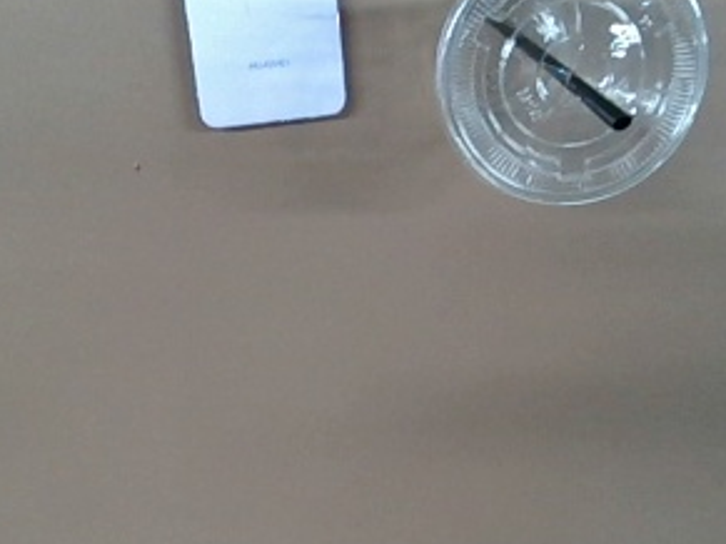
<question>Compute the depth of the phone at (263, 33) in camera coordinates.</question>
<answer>18.9 inches</answer>
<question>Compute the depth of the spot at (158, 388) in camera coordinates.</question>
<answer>21.2 inches</answer>
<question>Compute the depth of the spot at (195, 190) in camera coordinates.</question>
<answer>20.1 inches</answer>
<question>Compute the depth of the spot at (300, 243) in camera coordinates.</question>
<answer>20.5 inches</answer>
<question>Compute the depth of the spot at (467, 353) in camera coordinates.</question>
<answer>21.3 inches</answer>
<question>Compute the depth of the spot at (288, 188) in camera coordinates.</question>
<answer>20.2 inches</answer>
